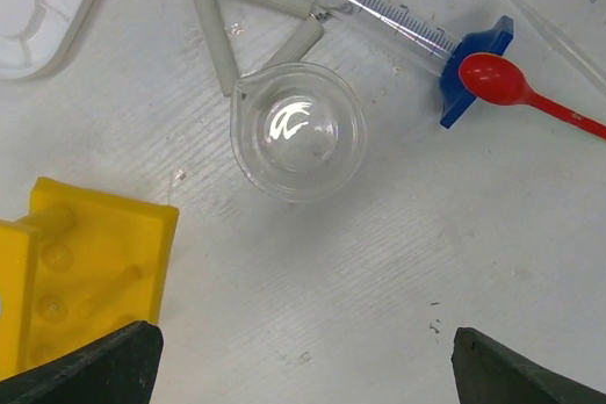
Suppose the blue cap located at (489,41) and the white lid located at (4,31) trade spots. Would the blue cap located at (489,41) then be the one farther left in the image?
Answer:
yes
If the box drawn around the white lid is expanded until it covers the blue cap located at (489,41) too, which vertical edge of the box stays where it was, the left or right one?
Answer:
left
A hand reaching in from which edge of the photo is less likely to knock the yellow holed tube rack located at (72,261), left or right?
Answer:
right
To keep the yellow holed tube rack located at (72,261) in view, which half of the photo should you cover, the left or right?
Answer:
right
